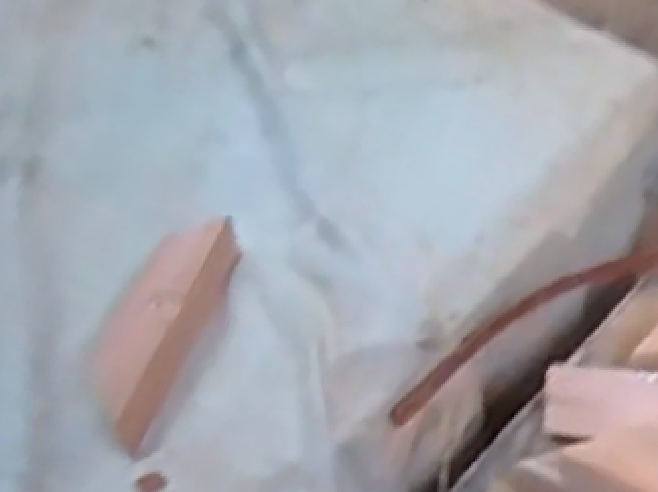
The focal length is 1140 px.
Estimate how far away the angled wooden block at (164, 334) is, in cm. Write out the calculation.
Opposite edges: (227, 216), (111, 422)
Real size ≈ 14.6 cm
Size in pixels = √((227 − 111)² + (422 − 216)²) = 236 px
Depth = focal length × real size / size in pixels = 1140 × 14.6 / 236 = 70.5 cm
